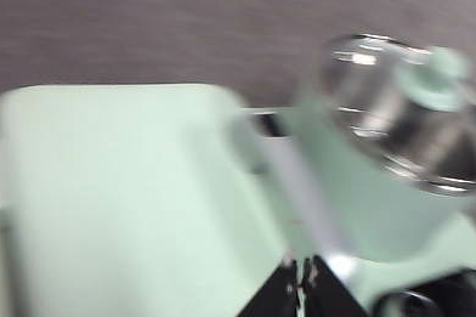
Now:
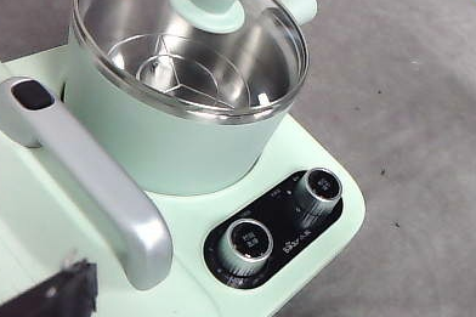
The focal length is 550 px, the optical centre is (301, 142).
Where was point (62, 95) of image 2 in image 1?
hidden
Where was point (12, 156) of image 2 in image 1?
[237, 175]
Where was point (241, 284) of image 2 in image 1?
out of view
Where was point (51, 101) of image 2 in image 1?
[282, 134]
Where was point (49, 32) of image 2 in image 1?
[264, 100]
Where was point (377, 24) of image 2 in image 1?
out of view
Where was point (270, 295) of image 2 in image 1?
out of view
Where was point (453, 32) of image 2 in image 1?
out of view
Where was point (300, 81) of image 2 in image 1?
out of view
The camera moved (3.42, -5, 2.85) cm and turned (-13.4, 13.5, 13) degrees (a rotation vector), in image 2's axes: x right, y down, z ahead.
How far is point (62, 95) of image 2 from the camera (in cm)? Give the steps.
Match in image 1: hidden, so can't triangulate
Depth by eye ≈ 40.0 cm
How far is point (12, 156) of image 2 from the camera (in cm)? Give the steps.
Match in image 1: (237, 175)
Lens distortion: small
With the camera's turn undone = (237, 175) rotated by (13.4, -13.5, -13) degrees = (93, 74)
Shift in y = 74 − 156 = -82 px
Pixels from centre = 74 − 142 = -68 px
Depth = (focal length × move down − pixels from centre × move ahead) / shift = (550 × (-5) − (-68) × 2.85) / (-82) = (-2750 − (-193.8)) / (-82) = -2556.2 / (-82) = 31.2 cm
